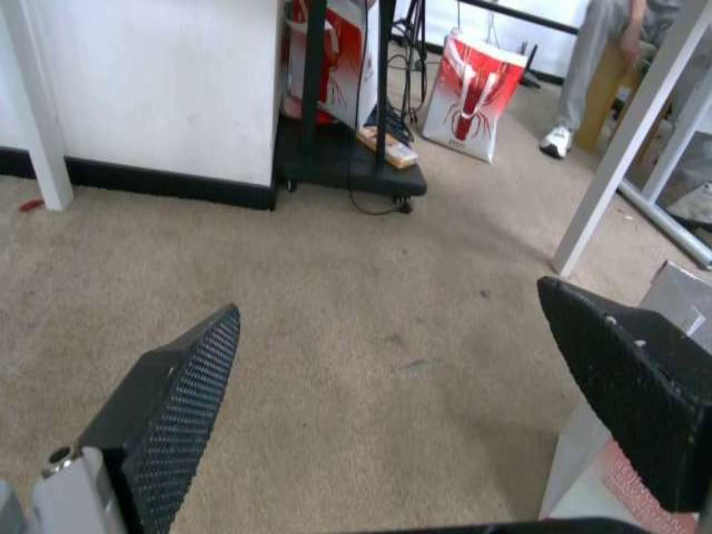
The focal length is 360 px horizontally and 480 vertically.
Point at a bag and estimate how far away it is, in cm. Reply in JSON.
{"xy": [478, 78], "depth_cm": 131.3}
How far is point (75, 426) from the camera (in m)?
0.474
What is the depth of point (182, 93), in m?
0.749
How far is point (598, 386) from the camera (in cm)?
9.0
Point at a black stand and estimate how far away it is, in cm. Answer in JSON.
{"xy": [325, 154], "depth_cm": 99.5}
